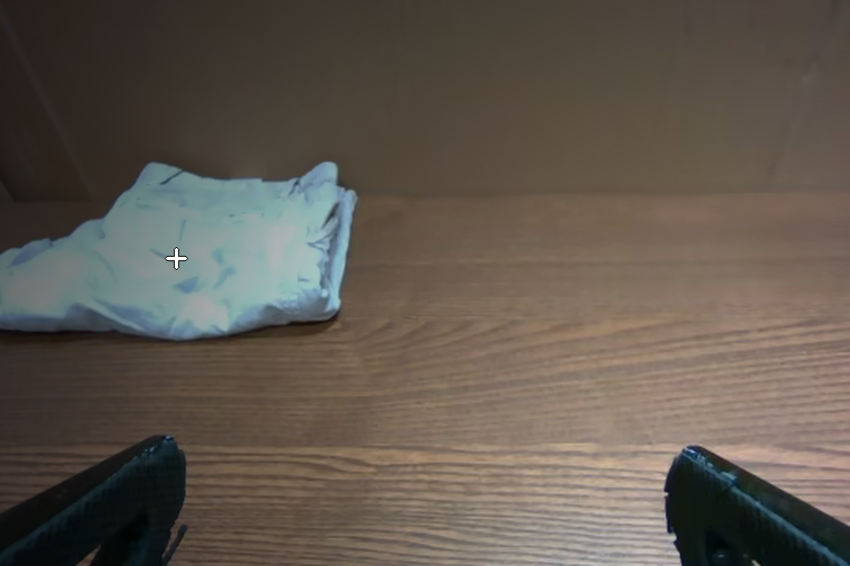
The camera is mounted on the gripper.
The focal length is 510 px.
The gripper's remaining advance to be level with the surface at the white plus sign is 312mm.
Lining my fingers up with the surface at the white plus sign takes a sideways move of 207mm to the left.
